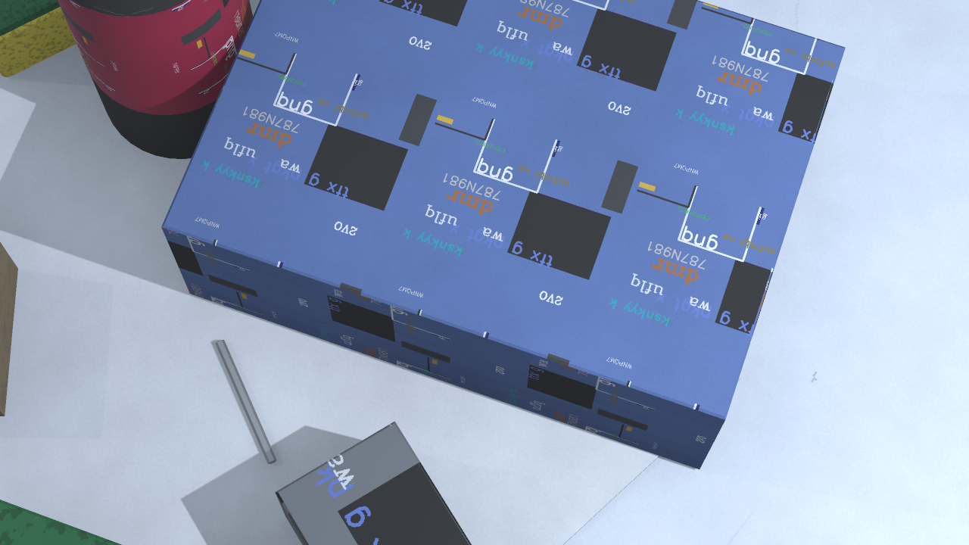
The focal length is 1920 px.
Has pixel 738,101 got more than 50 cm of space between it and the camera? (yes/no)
Yes
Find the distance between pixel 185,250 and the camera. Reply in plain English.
From the viewpoint of this photo, pixel 185,250 is 62.9 cm away.
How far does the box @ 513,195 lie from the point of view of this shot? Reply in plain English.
The camera sees the box @ 513,195 at a depth of 61.8 cm.
